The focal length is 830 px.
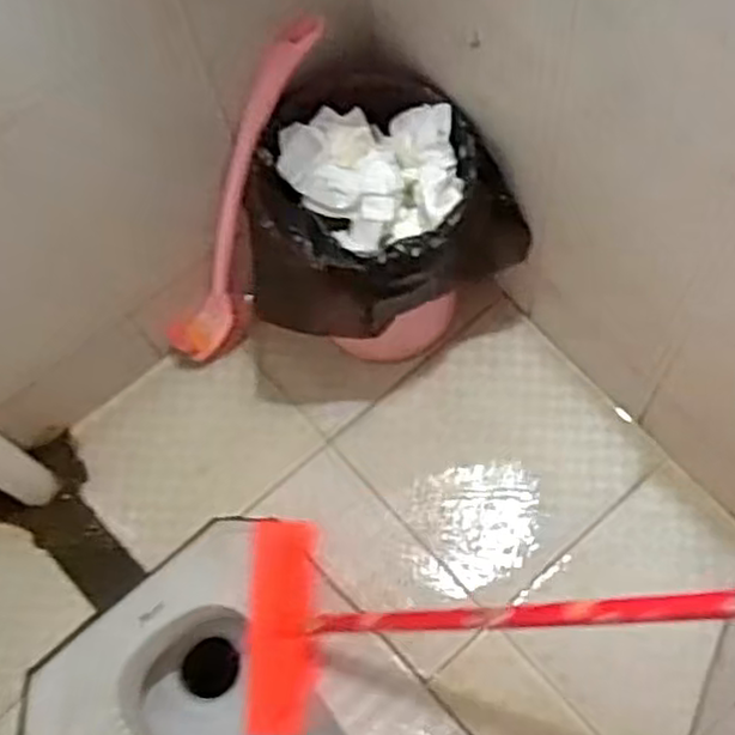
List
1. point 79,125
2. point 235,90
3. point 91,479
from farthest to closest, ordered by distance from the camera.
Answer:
point 91,479 > point 235,90 > point 79,125

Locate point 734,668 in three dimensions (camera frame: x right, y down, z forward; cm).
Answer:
(47.5, 38.8, 99.0)

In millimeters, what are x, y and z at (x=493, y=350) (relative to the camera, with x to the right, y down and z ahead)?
(166, -17, 1081)

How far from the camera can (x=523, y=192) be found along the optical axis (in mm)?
900

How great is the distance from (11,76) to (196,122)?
0.624 feet

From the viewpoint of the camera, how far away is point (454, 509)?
1.001m

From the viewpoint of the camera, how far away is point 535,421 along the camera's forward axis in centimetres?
102.8

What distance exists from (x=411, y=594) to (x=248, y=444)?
280mm

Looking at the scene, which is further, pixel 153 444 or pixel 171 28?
pixel 153 444

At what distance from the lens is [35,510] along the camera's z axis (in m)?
1.036

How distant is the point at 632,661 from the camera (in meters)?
0.892

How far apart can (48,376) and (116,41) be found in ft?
1.307

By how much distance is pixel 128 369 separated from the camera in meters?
1.091

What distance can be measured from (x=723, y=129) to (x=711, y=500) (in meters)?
0.505

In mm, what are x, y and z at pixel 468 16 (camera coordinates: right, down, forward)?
(94, -302, 791)

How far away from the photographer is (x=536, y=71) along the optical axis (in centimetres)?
76.0

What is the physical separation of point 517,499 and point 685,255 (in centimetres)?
38.6

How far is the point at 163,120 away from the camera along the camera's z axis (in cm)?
86.4

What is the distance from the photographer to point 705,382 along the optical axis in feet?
2.737

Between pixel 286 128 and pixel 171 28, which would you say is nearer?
pixel 171 28

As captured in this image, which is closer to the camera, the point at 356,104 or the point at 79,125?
the point at 79,125

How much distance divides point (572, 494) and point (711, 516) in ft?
0.545

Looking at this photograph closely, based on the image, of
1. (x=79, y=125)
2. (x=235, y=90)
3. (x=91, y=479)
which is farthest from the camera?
(x=91, y=479)
